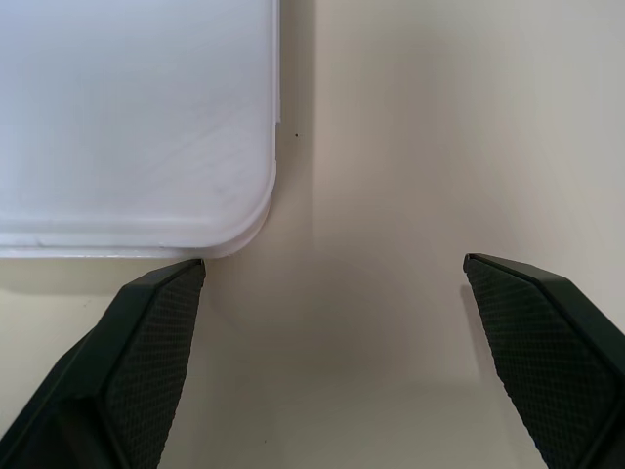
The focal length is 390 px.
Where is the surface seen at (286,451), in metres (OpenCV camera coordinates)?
(-0.005, 0.054, 0.094)

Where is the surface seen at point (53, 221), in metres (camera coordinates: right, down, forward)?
(-0.063, -0.003, 0.095)

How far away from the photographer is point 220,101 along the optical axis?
104mm

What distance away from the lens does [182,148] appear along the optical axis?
99 mm

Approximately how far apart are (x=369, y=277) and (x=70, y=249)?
0.079 meters

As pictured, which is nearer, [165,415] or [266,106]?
[165,415]

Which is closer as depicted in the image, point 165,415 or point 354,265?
point 165,415

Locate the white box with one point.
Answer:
(138, 117)

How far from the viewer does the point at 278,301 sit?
0.107 metres

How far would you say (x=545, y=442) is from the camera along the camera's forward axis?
0.070 meters

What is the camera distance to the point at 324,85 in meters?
0.125

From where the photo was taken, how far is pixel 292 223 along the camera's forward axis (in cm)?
11.4

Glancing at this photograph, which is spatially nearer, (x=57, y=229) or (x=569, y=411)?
(x=569, y=411)

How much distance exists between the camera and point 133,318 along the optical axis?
0.065m

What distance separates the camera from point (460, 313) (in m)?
0.108

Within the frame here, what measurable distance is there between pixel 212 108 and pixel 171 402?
2.85 inches

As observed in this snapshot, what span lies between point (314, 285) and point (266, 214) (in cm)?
2.5

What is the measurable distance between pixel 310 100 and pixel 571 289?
89 mm
